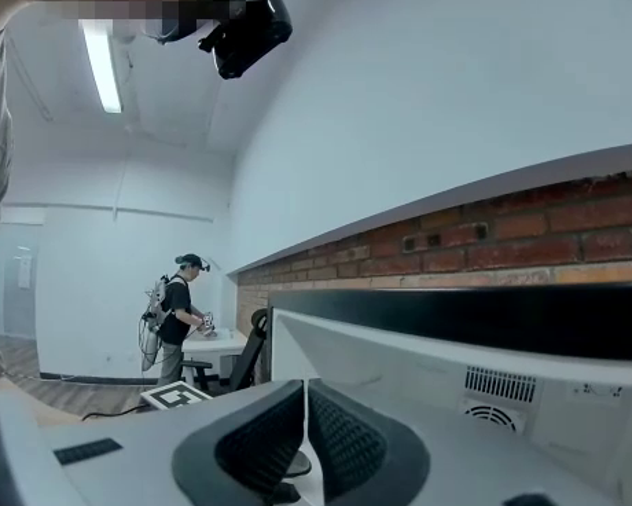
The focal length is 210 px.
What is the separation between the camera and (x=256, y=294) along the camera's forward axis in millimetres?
1719

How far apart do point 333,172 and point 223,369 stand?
2350mm

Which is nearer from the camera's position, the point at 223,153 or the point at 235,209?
the point at 235,209

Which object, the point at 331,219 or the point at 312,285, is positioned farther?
the point at 312,285

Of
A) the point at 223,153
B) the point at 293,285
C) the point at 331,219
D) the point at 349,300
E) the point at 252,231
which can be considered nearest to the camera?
the point at 349,300

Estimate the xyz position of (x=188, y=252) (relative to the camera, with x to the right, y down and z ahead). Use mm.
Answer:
(-1564, -41, 2319)

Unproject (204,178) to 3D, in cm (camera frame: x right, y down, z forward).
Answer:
(-146.8, -103.3, 252.1)

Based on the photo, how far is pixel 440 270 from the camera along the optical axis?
1.544 feet

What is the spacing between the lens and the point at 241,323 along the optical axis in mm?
2090

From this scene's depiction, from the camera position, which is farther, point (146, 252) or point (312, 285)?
point (146, 252)

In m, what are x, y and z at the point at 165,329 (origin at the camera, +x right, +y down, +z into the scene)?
(-1.271, 0.614, 1.425)

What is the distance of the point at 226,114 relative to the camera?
2.027m

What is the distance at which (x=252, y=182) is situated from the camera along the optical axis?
1.707 m

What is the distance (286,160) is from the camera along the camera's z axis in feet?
3.542

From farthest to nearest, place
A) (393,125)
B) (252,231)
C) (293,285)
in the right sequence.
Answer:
(252,231), (293,285), (393,125)

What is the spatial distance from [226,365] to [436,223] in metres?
2.443

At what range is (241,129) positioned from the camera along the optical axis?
2.291 m

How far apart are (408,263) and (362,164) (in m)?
0.303

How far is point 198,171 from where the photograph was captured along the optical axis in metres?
2.490

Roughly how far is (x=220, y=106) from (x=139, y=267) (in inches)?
79.46

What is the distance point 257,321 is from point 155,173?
8.042ft

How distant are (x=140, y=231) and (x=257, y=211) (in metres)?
1.763

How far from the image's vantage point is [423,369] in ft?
0.859
